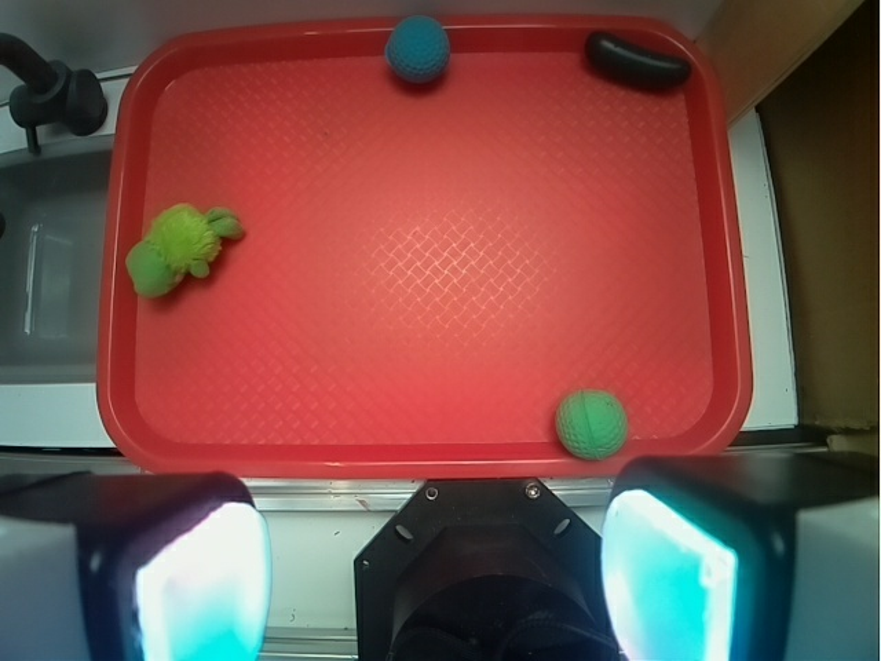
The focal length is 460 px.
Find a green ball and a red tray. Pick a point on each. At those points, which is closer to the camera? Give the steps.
Green ball: pixel (592, 423), depth ≈ 26.0 cm
Red tray: pixel (415, 262), depth ≈ 30.4 cm
Compare the depths: 26.0 < 30.4
Closer to the camera: green ball
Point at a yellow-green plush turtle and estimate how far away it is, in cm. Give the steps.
Position in the image: (176, 248)
Edges: (139, 295), (215, 208)
Span in pixels = sqrt((215 - 139)^2 + (295 - 208)^2) = 116 px
Actual span ≈ 7.6 cm
Distance from the camera = focal length * actual span / span in pixels = 460 * 7.6 / 116 = 30.1 cm
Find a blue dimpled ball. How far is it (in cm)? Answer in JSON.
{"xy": [417, 50], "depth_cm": 29.4}
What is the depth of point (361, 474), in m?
0.276
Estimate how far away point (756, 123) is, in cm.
30.6
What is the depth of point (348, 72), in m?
0.316
